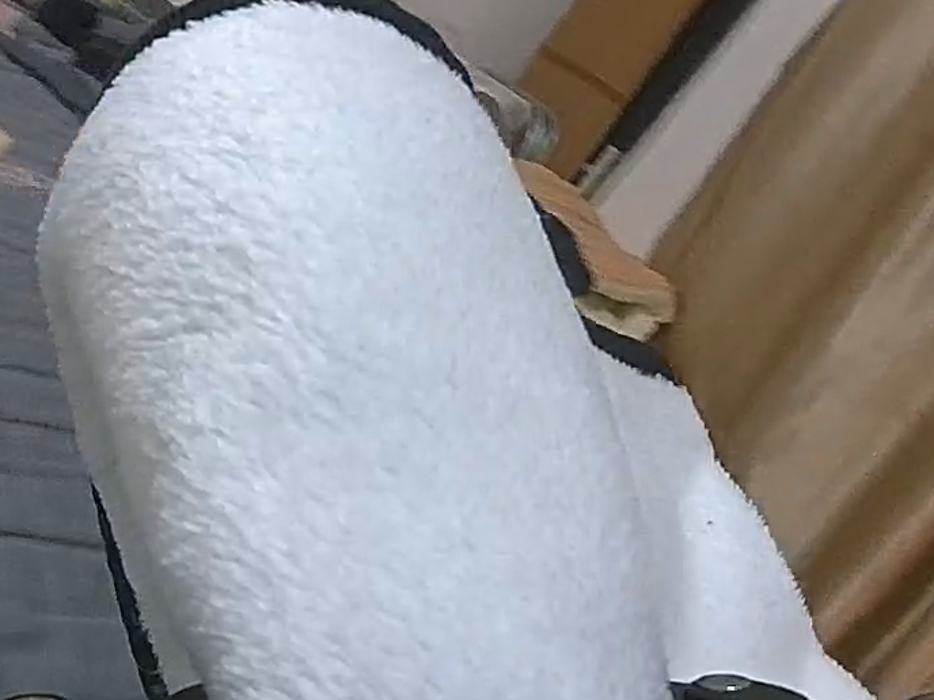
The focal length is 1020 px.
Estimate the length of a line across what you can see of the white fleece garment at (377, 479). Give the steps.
True span ≈ 5.2 cm
Endpoints: (121, 545), (613, 419)
Span in pixels = √((613 - 121)² + (545 - 419)²) = 508 px
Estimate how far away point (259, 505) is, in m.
0.090
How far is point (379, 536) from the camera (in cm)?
8.9
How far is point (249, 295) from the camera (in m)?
0.096
